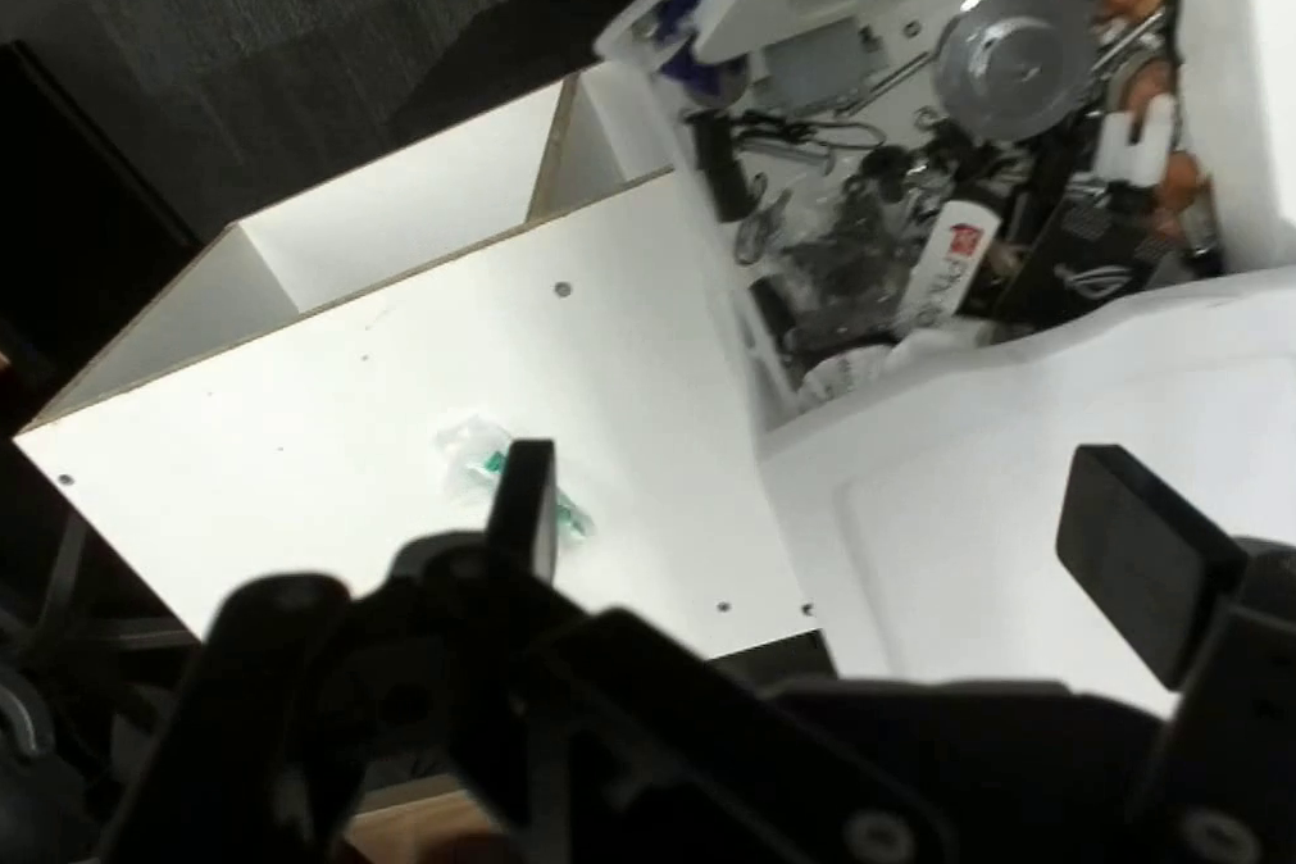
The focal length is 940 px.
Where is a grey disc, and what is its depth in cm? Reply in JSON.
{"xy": [1017, 45], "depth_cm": 26.6}
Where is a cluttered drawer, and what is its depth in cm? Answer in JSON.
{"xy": [1022, 282], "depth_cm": 29.9}
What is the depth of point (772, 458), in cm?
28.5
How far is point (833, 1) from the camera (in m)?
0.252
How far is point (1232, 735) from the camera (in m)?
0.079
